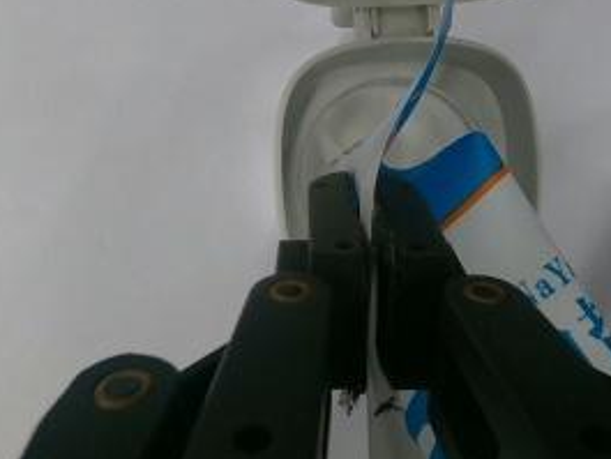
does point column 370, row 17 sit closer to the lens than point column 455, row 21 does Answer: yes
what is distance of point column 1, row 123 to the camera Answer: 236 mm
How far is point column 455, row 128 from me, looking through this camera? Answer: 149 mm
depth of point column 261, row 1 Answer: 236 mm
